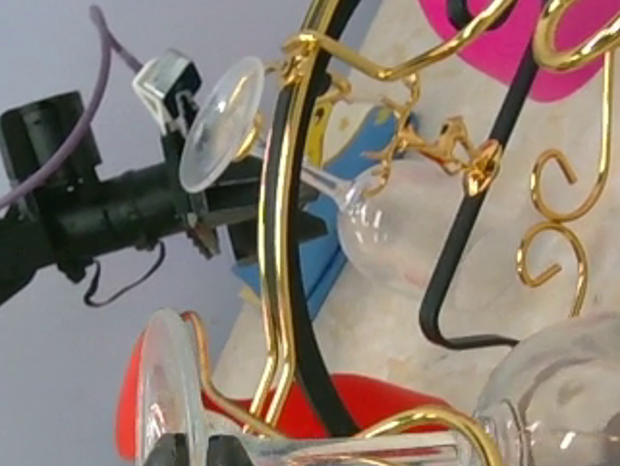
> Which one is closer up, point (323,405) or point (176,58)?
point (323,405)
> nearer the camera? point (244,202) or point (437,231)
point (437,231)
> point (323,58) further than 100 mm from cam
Yes.
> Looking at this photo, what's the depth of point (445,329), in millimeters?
591
